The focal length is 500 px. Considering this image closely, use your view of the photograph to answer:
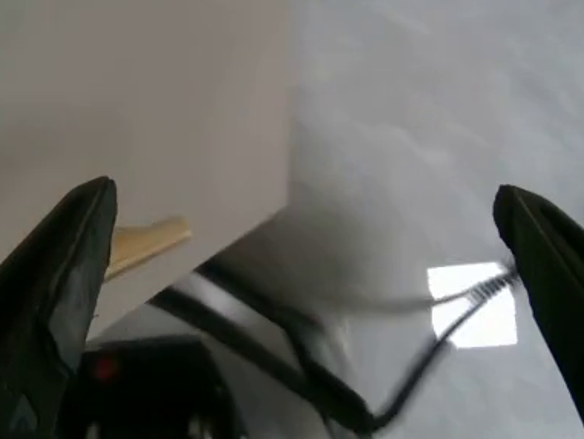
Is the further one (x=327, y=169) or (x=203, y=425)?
(x=327, y=169)

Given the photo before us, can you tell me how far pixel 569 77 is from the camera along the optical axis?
676mm

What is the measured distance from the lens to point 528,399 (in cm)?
75.0

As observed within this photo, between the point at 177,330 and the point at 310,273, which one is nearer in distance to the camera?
the point at 177,330

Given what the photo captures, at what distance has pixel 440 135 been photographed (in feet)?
2.35

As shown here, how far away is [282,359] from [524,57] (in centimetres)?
51.2

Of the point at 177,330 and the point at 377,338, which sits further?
the point at 377,338

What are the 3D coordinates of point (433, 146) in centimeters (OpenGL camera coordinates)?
(19.9, 10.4, -71.8)

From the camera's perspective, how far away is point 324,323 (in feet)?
2.58

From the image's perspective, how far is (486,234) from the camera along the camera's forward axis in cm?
72.4

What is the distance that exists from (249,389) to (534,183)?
47.6 centimetres

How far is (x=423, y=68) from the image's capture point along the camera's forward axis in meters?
0.71

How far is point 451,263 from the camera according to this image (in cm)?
73.8

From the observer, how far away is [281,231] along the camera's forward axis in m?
0.78

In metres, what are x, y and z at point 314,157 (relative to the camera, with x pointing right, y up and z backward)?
(0.032, 0.093, -0.748)

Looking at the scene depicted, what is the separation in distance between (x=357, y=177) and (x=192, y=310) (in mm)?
324

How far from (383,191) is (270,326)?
283mm

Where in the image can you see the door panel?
(14, 89)
